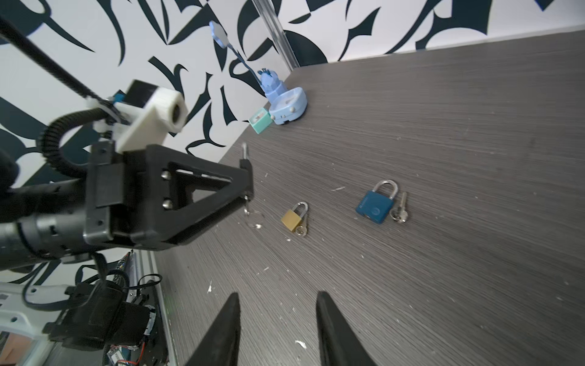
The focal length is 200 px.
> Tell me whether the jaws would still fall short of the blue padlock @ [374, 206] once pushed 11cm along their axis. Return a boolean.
true
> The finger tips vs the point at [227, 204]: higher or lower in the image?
The finger tips are lower in the image.
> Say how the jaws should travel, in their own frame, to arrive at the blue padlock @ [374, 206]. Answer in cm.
The hand-frame displacement from the fingertips to the blue padlock @ [374, 206] is 13.4cm right, 6.5cm down and 17.7cm forward.
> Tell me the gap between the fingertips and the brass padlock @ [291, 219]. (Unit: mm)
Around 264mm to the brass padlock @ [291, 219].
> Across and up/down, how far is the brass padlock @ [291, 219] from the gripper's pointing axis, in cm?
It's 2.4cm right and 12.3cm down in the gripper's frame.
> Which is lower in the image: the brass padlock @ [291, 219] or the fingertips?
In the image, the fingertips appear lower than the brass padlock @ [291, 219].
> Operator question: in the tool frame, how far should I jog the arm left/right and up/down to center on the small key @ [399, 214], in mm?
The alignment correction needed for the small key @ [399, 214] in the end effector's frame is 160mm right and 66mm down.
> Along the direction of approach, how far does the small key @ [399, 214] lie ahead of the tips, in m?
0.161m or so.
